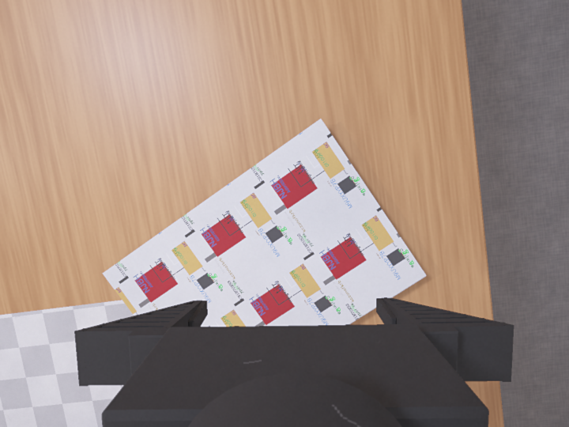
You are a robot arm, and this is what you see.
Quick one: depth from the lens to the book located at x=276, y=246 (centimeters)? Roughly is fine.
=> Looks like 30 cm.
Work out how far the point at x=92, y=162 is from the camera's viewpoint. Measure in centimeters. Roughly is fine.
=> 31 cm.
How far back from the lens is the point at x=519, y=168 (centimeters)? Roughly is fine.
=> Somewhere near 99 cm.
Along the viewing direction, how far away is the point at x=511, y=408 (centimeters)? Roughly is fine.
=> 107 cm.
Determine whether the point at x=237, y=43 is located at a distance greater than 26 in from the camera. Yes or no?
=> No.
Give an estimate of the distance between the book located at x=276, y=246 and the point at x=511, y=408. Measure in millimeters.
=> I get 1186 mm.
